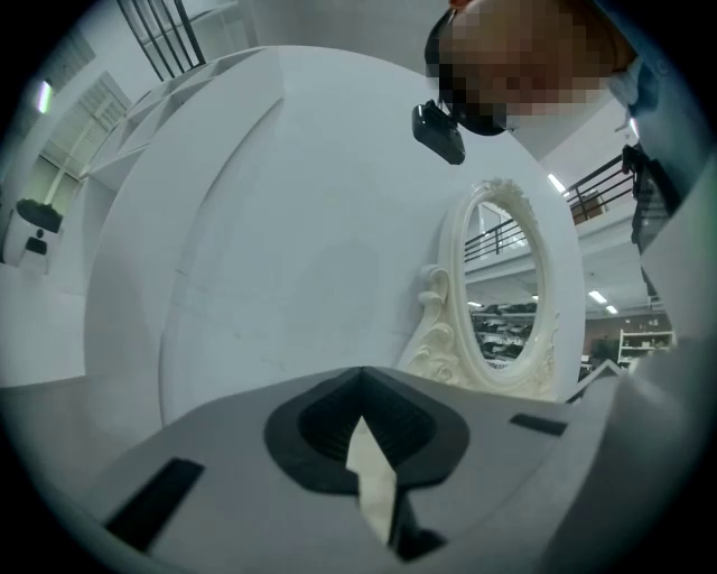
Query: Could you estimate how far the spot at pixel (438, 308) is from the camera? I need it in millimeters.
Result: 348
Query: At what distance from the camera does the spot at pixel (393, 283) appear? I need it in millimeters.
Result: 402
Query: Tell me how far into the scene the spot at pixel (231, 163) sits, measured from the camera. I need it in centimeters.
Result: 40.4
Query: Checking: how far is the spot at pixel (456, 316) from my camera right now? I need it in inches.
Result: 13.4
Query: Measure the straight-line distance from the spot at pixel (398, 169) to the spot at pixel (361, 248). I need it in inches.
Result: 11.6
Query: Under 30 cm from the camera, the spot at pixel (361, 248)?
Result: No
